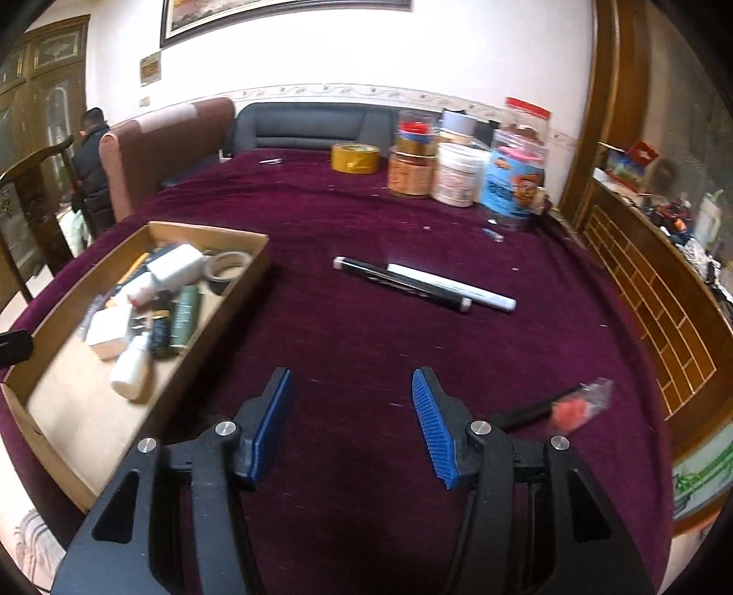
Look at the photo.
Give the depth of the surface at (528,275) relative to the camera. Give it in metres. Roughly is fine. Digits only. 0.33
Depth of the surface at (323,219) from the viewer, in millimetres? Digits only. 389
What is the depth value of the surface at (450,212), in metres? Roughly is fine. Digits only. 0.44
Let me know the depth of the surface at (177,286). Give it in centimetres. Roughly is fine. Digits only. 25
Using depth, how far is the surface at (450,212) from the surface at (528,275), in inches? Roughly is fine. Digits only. 7
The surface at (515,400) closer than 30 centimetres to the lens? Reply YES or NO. YES
